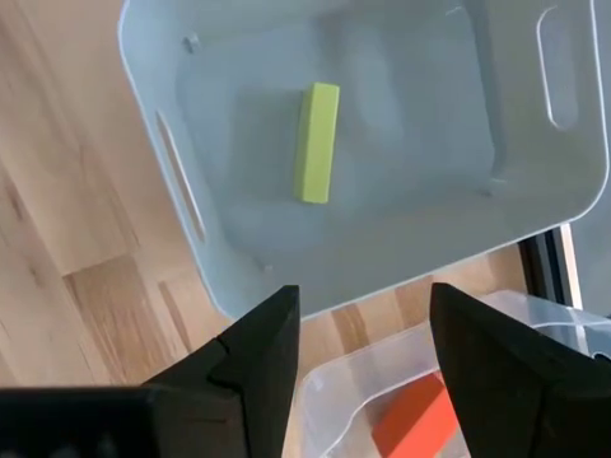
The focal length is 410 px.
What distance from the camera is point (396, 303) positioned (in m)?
0.28

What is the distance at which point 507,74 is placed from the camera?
0.768 ft

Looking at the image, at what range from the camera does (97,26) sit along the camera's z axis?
0.706 ft

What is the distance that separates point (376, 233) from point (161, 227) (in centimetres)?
12.8

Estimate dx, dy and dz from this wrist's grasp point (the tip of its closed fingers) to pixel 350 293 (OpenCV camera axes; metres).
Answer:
(0.003, 0.010, 0.076)

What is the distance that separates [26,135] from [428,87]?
22.5 cm

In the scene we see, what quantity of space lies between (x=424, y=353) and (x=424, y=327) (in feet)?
0.06

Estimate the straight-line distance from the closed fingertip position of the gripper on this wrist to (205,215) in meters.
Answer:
0.15

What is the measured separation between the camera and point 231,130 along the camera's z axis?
0.24m

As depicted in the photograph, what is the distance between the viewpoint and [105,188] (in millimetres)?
230

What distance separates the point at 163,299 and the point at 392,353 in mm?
155

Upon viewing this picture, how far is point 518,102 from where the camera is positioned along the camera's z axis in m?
0.23

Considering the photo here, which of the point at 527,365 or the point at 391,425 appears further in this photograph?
the point at 391,425

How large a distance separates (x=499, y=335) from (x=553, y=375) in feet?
0.05

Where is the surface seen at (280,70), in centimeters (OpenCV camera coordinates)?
(-1.4, -8.9, 23.4)

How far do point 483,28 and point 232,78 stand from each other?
151 millimetres

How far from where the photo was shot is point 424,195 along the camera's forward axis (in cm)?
26.2

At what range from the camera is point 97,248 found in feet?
0.77

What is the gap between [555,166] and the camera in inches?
8.65

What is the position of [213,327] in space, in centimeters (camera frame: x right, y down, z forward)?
(-5.7, 6.1, 26.0)

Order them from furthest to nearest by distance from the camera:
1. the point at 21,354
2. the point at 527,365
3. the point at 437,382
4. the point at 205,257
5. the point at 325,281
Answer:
1. the point at 437,382
2. the point at 21,354
3. the point at 325,281
4. the point at 205,257
5. the point at 527,365

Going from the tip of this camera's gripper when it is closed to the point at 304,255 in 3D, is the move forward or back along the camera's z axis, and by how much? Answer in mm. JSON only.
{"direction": "forward", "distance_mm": 144}

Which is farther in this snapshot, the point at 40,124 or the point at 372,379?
the point at 372,379

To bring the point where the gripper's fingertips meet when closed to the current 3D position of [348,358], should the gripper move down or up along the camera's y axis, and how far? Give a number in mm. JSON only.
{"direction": "down", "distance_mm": 69}

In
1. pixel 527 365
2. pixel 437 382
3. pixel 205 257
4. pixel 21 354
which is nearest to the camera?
pixel 527 365

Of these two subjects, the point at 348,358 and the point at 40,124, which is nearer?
the point at 40,124

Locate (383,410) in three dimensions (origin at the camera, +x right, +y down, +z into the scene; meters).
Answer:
(0.056, 0.129, 0.288)
